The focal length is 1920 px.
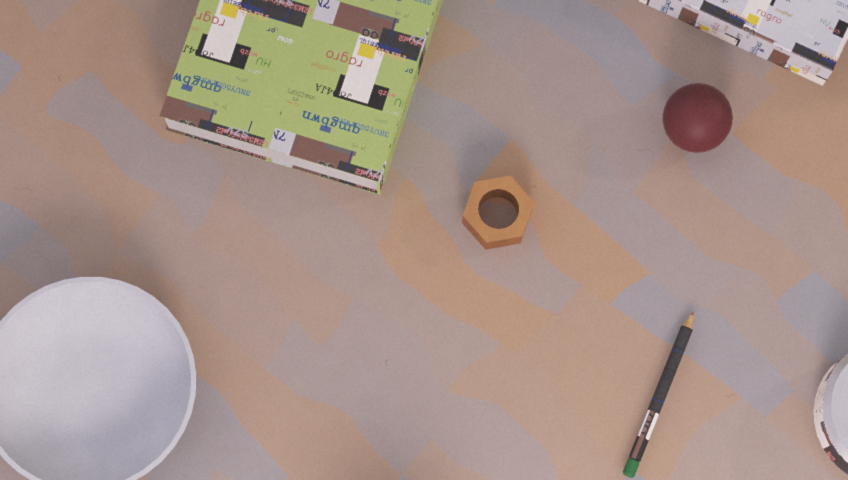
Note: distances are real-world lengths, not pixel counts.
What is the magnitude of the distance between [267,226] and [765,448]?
331mm

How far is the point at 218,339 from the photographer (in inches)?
45.96

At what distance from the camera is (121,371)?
3.801ft

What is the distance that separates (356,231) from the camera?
118.3 centimetres

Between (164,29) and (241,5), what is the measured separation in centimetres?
6.0

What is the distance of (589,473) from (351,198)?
22.2 cm

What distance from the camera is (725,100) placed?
1.168 m

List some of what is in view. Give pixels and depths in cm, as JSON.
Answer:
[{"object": "pen", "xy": [658, 398], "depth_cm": 115.4}, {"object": "nut", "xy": [502, 191], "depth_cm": 117.3}]

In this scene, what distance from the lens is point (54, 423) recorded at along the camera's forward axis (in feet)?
3.777

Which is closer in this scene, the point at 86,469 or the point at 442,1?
the point at 86,469

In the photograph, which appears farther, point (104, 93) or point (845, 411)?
point (104, 93)

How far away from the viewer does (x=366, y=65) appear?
1174mm

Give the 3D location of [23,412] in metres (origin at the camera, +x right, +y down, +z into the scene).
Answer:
(-0.239, 0.103, 1.148)

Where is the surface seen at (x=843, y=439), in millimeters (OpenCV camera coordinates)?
(245, 117, 1122)

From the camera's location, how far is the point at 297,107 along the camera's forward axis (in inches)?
45.97

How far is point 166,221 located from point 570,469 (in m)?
0.290

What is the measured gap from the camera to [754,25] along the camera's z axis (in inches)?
46.55
